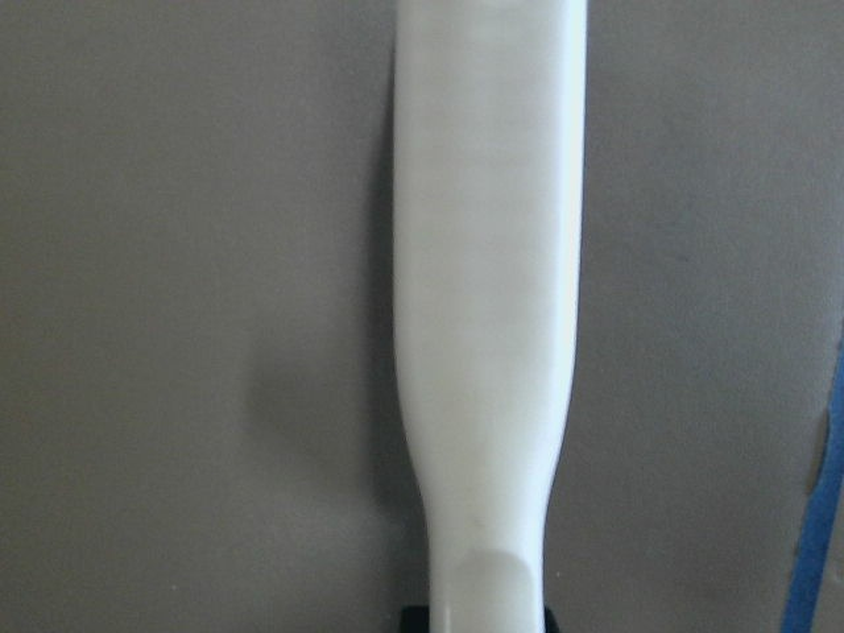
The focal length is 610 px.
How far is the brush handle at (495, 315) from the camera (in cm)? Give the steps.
Real span ≈ 4.6 cm
Edges: (396, 313), (576, 318)
Span in the image = √((576 − 396)² + (318 − 313)²) = 180 px
Distance from the camera = focal length × real span / span in the image = 610 × 4.6 / 180 = 15.6 cm
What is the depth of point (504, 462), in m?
0.148
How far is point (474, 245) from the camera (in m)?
0.151
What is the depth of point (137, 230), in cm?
19.9
